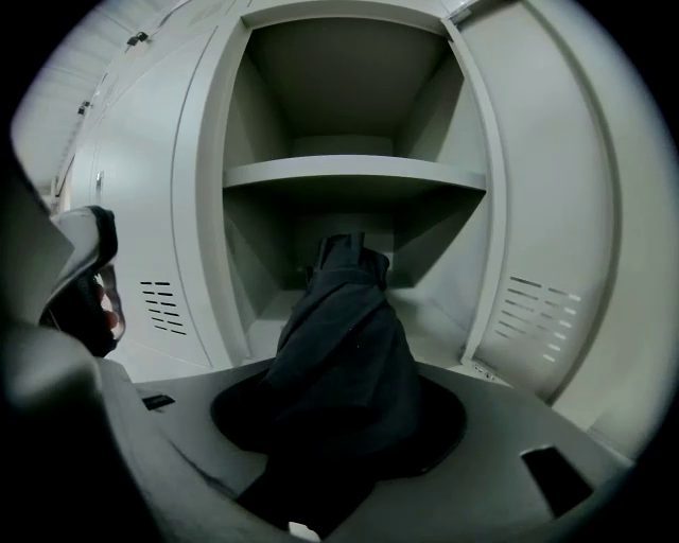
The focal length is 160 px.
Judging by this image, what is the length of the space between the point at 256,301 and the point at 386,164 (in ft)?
0.889

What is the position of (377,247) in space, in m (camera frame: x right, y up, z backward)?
(0.116, 0.071, -0.494)

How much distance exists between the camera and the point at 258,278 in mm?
261

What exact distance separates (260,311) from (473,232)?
0.350 meters

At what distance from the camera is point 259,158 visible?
0.760 ft

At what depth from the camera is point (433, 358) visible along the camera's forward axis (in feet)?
0.491

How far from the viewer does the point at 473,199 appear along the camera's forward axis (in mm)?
161

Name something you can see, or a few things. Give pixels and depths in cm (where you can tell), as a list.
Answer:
- shelf (355,171): 14.5 cm
- open locker (341,75)
- black umbrella (345,333)

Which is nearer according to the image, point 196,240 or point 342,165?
point 196,240

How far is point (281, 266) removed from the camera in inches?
14.94

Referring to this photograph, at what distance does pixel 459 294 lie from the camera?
199 millimetres

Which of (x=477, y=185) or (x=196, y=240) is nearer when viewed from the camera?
(x=196, y=240)

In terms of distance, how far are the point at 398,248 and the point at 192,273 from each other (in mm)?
455

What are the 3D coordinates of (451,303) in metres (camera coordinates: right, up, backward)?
(0.173, -0.053, -0.218)

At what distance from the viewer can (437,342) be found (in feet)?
0.569

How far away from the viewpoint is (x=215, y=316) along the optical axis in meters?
0.122

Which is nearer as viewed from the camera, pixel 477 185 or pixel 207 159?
pixel 207 159

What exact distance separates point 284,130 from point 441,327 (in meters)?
0.554
